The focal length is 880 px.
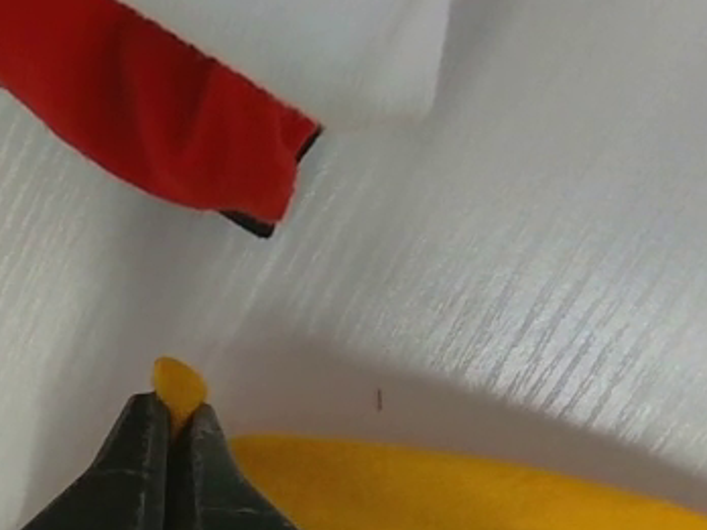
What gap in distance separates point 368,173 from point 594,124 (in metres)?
0.04

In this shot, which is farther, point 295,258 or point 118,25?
point 295,258

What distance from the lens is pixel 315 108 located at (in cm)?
7.0

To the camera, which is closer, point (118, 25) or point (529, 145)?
point (118, 25)

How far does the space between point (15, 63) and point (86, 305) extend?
7.7cm

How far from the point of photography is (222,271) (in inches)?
6.72

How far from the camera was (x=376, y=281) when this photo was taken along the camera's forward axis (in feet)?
0.57

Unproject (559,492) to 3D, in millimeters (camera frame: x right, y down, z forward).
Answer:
(40, 45, 184)

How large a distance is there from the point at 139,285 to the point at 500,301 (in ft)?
0.23

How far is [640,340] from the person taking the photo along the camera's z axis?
181 millimetres

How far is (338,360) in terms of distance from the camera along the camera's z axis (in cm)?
17.7

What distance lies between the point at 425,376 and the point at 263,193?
0.273 ft

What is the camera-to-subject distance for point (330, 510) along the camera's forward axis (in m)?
0.18

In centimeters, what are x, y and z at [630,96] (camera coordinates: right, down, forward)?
(4.8, -3.0, 17.1)

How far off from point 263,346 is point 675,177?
0.08 meters

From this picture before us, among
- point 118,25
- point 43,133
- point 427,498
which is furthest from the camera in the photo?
point 427,498

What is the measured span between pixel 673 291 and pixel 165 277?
96 millimetres

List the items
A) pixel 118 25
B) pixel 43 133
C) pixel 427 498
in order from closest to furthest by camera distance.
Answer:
pixel 118 25 → pixel 43 133 → pixel 427 498

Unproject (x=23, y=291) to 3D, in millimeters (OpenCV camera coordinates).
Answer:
(-66, 5, 168)

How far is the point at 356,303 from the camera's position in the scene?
17.5 centimetres

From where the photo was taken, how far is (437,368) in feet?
0.59

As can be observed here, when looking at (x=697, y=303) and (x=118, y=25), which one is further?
(x=697, y=303)

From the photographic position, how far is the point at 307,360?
0.579 feet
